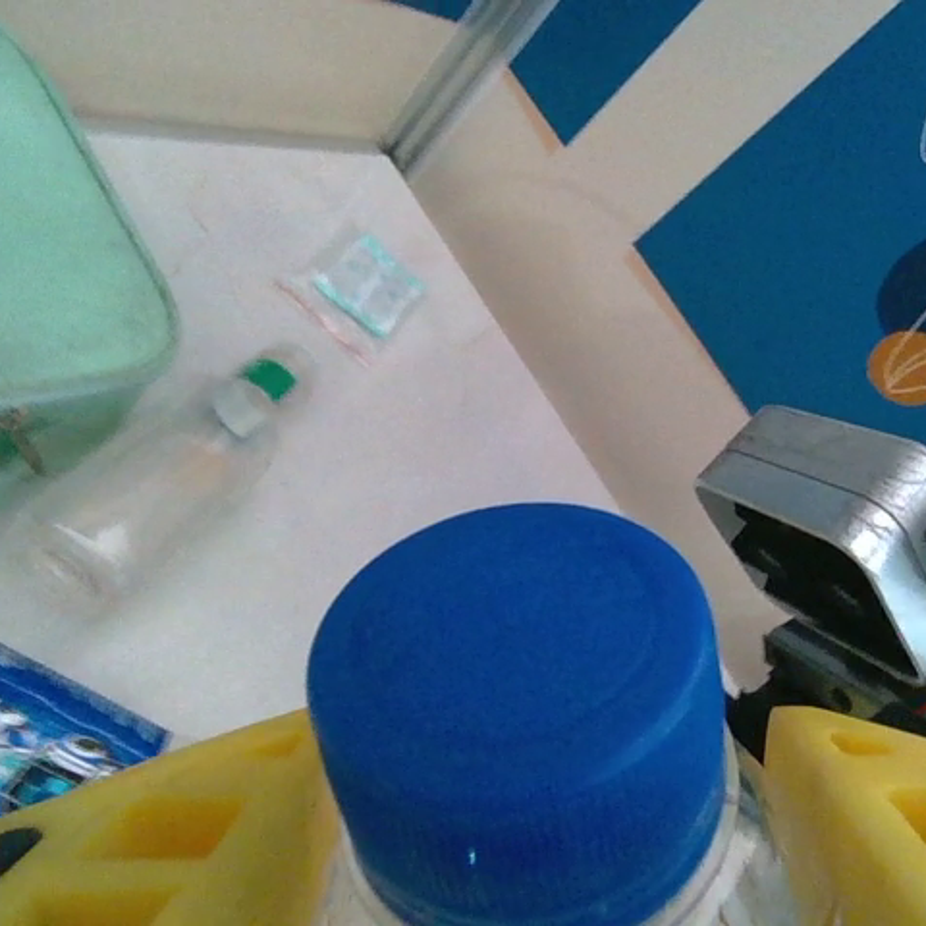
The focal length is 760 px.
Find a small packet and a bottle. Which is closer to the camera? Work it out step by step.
Small packet: pixel (357, 290), depth ≈ 59.8 cm
Bottle: pixel (516, 699), depth ≈ 6.3 cm
Compare the depths: 6.3 < 59.8
Answer: bottle
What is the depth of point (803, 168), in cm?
60.5
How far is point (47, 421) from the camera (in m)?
0.322
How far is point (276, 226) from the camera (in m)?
0.577
